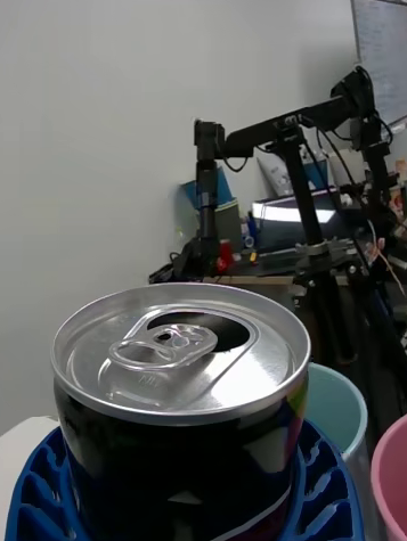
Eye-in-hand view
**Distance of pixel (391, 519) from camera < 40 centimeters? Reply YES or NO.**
YES.

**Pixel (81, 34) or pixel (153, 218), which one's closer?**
pixel (81, 34)

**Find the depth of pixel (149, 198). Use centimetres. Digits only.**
185

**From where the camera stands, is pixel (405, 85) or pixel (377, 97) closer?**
pixel (377, 97)

